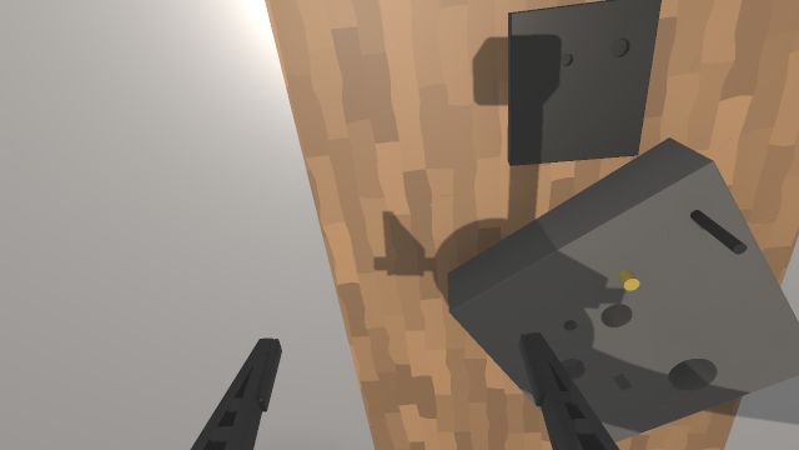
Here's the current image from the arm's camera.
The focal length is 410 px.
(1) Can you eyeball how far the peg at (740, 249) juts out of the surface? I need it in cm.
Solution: 3 cm
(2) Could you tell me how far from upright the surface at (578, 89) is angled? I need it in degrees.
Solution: 90°
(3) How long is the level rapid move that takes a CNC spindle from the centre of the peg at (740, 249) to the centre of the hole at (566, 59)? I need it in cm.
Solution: 9 cm
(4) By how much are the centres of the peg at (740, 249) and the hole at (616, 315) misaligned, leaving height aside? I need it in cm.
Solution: 6 cm
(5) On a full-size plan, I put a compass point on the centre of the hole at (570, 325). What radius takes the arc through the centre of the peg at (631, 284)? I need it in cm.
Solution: 4 cm
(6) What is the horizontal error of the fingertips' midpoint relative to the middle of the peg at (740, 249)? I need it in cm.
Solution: 13 cm
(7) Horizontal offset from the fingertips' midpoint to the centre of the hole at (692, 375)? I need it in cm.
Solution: 19 cm
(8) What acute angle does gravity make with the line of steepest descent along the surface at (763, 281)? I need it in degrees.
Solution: 90°
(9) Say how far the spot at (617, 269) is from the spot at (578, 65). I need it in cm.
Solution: 10 cm
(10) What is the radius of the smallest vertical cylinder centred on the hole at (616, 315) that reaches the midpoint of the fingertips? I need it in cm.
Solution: 12 cm
